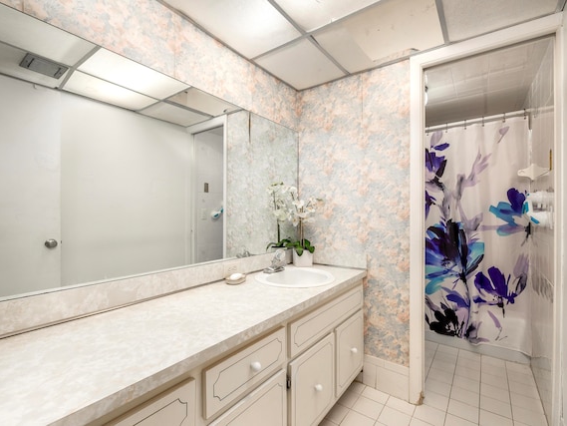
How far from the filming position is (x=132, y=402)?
26.5 inches

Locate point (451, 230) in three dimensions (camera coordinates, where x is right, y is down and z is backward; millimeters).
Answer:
(1524, 163, -2413)

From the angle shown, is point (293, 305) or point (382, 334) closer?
point (293, 305)

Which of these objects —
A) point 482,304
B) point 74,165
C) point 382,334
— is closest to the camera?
point 74,165

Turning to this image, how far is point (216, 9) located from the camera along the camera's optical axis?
1.34 metres

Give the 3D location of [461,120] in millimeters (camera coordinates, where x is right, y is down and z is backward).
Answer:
(1740, -903, -2602)

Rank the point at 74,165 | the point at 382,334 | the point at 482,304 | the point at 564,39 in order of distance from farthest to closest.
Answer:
the point at 482,304 → the point at 382,334 → the point at 564,39 → the point at 74,165

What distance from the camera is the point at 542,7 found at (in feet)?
4.24

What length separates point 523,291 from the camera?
2.15 m

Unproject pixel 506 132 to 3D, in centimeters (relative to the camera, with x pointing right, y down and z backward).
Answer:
(185, -67, -221)

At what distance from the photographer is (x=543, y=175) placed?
1.62 m

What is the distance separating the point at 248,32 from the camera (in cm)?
151

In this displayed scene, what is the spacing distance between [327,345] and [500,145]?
218 cm

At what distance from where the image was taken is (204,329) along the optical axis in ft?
3.00

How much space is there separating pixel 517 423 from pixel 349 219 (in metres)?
1.50

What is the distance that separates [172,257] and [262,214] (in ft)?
2.39

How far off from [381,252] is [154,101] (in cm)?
162

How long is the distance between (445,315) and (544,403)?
34.6 inches

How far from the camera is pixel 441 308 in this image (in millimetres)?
2466

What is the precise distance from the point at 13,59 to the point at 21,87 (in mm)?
91

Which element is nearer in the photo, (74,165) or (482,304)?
(74,165)

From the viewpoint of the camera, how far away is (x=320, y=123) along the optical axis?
213 cm
